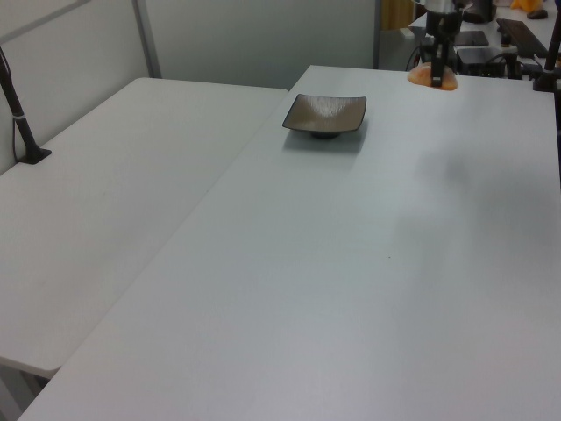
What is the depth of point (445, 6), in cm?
112.5
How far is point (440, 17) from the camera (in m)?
1.150
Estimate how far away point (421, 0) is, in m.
1.177
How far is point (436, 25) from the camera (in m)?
1.162
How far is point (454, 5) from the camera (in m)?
1.124
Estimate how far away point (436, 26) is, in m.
1.163
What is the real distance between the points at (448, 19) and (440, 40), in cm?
4.7
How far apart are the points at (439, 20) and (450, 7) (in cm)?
3.7
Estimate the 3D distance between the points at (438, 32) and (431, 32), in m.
0.017
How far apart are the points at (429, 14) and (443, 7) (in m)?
0.045
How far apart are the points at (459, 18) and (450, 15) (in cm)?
2.1
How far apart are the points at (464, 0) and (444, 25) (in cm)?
13.9
